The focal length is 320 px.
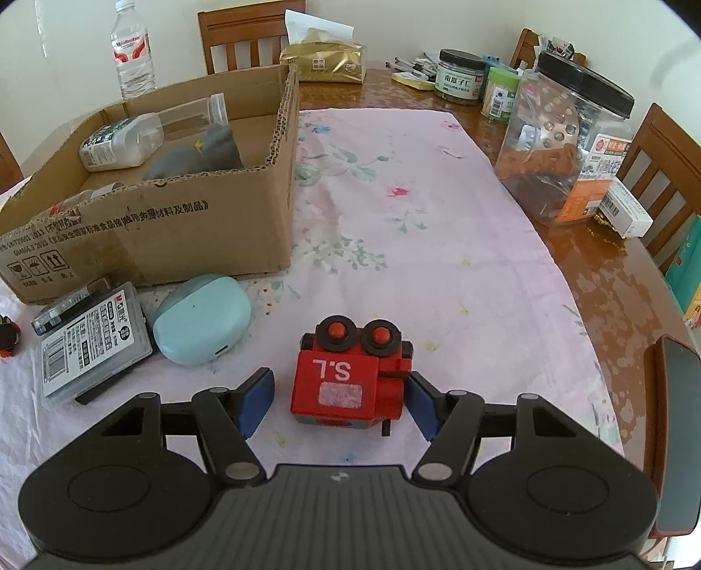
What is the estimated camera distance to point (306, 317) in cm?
18.4

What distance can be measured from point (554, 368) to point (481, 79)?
42.2 centimetres

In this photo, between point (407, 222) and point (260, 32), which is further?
point (260, 32)

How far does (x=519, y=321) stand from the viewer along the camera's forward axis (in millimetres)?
183

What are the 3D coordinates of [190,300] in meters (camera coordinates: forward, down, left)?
(0.164, -0.001, 0.081)

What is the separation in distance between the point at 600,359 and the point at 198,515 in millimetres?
237

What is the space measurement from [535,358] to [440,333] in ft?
0.206

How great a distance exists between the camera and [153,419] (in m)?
0.071

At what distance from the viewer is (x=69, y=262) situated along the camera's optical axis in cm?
15.8

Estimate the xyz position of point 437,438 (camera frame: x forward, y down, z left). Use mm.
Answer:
(69, 32, -23)

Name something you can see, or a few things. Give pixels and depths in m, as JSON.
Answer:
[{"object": "large jar", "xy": [565, 144], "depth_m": 0.196}, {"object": "light blue case", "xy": [201, 324], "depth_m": 0.157}, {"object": "red toy train", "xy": [350, 381], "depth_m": 0.121}]

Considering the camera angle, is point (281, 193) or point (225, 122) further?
point (225, 122)

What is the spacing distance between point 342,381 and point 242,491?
2.93 inches

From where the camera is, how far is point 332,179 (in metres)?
0.261

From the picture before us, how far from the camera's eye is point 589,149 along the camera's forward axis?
172 mm

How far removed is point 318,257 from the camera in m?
0.209

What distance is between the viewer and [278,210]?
0.158 metres

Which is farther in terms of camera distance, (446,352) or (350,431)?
(446,352)
